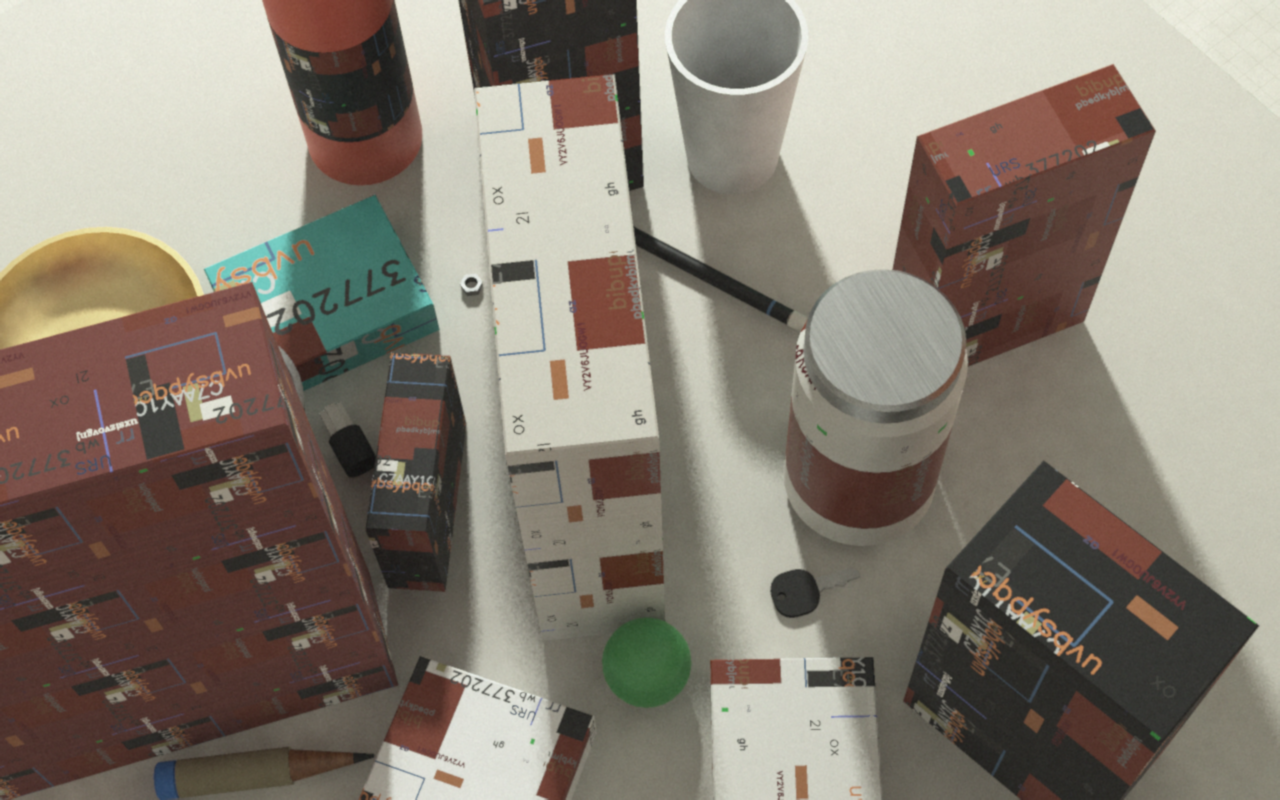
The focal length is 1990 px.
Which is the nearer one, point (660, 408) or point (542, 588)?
point (542, 588)

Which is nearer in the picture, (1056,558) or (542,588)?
(1056,558)

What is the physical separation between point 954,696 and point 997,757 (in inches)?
1.53

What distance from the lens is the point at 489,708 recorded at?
34.31 inches

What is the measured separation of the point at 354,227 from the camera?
98.0 cm

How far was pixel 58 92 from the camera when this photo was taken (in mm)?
1052

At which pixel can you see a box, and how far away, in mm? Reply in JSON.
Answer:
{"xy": [572, 353], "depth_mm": 743}

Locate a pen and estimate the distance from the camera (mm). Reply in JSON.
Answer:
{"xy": [719, 280], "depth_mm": 985}

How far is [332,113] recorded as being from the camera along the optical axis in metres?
0.965

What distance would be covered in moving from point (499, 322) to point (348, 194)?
0.975 feet

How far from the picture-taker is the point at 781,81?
921 mm

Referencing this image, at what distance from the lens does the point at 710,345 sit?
0.978 metres

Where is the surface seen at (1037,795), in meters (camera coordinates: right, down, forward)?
(0.171, 0.170, 0.854)

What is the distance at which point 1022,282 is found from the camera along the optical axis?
907mm

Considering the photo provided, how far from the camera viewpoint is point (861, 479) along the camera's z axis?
2.808 feet

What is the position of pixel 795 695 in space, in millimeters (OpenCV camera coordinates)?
(68, 129, 871)

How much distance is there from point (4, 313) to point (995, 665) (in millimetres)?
512

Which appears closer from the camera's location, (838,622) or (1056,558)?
(1056,558)

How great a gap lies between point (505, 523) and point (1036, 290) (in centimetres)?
27.0
